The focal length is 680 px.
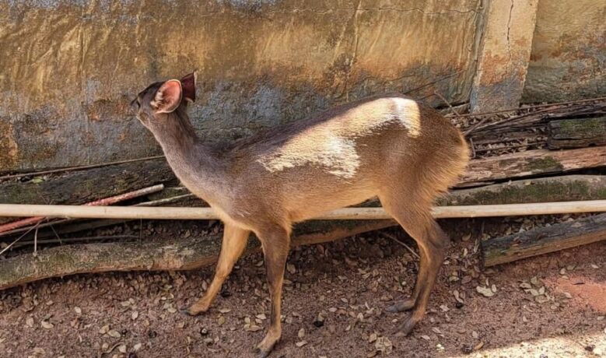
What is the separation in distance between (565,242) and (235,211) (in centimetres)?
249

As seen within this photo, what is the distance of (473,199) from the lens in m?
5.15

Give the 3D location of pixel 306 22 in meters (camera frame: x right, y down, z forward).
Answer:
(0.02, -1.12, 4.89)

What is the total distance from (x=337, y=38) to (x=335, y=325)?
6.79 feet

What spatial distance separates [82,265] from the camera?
457 centimetres

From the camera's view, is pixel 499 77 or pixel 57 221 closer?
pixel 57 221

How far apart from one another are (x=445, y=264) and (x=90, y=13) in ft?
9.95

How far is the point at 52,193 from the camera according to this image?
184 inches

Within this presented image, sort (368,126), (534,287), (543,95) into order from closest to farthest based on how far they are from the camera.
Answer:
1. (368,126)
2. (534,287)
3. (543,95)

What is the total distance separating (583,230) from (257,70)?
264cm

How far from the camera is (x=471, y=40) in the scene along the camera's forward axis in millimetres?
5527

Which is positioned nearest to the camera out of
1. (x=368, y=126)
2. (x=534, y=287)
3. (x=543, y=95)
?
(x=368, y=126)

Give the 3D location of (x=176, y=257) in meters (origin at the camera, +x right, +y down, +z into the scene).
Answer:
(-0.87, 0.54, 4.68)

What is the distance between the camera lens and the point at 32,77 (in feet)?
14.7

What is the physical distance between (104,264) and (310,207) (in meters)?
1.50

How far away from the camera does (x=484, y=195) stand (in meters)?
5.17

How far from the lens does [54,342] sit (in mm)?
4395

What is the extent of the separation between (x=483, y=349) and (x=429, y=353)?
341mm

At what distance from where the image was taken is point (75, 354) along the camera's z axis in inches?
170

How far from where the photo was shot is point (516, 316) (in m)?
4.61

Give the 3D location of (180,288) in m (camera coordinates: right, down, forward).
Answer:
(-0.87, 0.77, 4.84)

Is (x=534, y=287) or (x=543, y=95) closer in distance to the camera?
(x=534, y=287)

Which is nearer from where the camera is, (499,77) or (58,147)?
(58,147)
